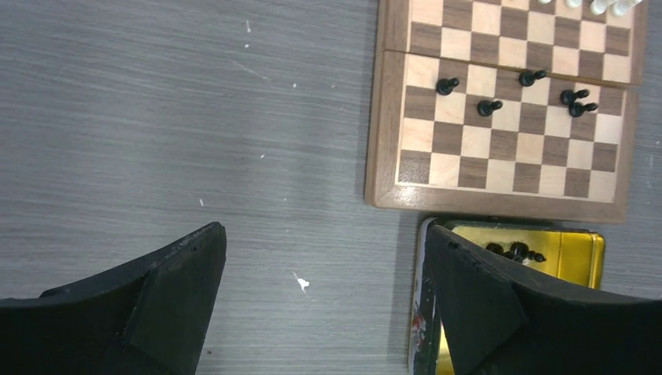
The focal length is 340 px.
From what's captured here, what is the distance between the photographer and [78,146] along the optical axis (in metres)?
0.29

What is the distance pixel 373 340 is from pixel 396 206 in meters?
0.14

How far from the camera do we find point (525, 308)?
7.4 cm

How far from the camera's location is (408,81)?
311 mm

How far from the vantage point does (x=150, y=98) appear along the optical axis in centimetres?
29.6

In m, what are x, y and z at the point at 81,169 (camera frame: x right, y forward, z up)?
(-0.215, 0.288, 0.018)

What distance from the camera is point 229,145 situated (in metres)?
0.31

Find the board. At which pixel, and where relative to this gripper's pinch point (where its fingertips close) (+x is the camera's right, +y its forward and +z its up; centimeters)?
(474, 141), offset (14.1, 17.6, 6.5)

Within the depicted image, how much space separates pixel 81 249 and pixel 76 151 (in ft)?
0.28

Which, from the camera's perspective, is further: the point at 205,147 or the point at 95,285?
the point at 205,147

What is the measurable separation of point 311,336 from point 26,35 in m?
0.36

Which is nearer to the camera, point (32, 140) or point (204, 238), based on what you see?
point (204, 238)

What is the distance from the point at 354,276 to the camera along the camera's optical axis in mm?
336

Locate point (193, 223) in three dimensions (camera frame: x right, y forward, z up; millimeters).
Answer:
(-125, 306, -30)

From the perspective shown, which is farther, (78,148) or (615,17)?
(615,17)

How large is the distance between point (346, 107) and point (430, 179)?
106mm

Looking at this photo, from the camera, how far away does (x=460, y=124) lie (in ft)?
1.06

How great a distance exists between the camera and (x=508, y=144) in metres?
0.33
